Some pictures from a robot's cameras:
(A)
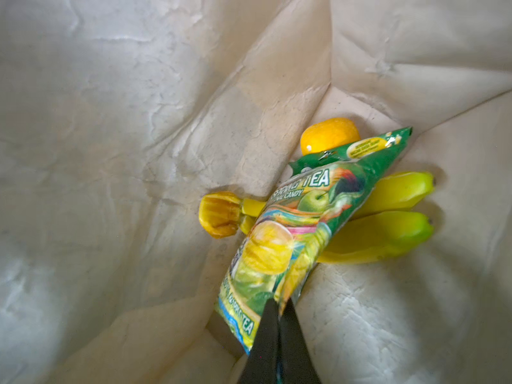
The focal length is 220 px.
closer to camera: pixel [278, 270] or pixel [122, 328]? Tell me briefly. That would be pixel [278, 270].
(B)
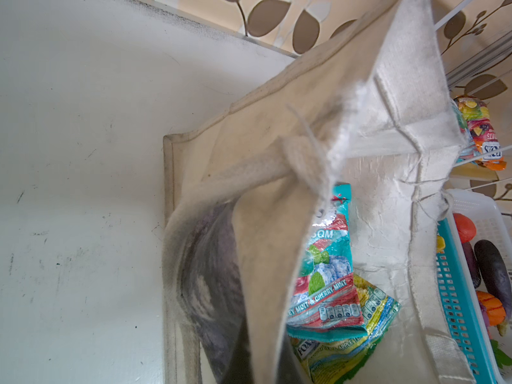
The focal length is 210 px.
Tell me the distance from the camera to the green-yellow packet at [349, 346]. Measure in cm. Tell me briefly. Somewhere near 22.1 centimetres.
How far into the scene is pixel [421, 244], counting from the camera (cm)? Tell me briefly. Its depth is about 24.5 centimetres.
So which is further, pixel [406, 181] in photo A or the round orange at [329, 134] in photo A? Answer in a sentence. The round orange at [329, 134] in photo A is more distant.
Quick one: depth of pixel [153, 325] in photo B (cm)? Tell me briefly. Depth: 26.9 centimetres.
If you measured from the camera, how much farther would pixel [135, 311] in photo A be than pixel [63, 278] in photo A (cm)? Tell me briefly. That's about 4.6 centimetres.
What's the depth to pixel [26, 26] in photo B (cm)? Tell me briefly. 30.9 centimetres.
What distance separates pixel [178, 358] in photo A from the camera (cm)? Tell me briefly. 19.6 centimetres from the camera.
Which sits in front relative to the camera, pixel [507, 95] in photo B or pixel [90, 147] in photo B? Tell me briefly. It looks like pixel [90, 147] in photo B is nearer.
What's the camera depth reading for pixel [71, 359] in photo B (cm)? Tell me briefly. About 23.4 centimetres from the camera.
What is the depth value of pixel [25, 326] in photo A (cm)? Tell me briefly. The depth is 10.4 centimetres.
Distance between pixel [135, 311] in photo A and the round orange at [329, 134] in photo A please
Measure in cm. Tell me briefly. It comes to 18.6 centimetres.
